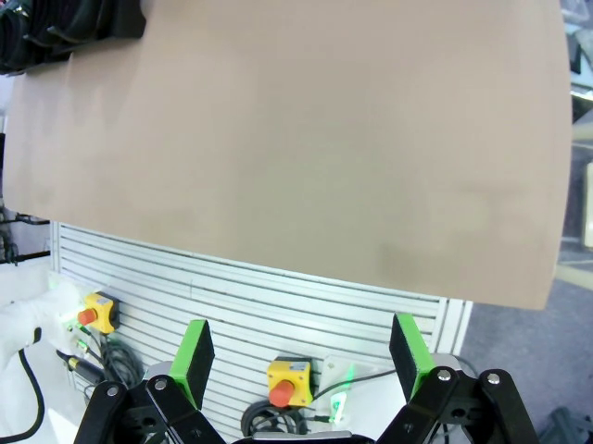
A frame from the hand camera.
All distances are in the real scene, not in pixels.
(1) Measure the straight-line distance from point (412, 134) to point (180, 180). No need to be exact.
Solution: Estimated: 336 millimeters.
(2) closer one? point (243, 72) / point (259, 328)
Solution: That would be point (243, 72).
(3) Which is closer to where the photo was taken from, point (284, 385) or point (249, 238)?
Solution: Going with point (249, 238).
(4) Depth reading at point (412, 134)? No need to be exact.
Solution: About 387 millimeters from the camera.
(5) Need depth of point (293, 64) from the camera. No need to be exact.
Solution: 417 millimeters.
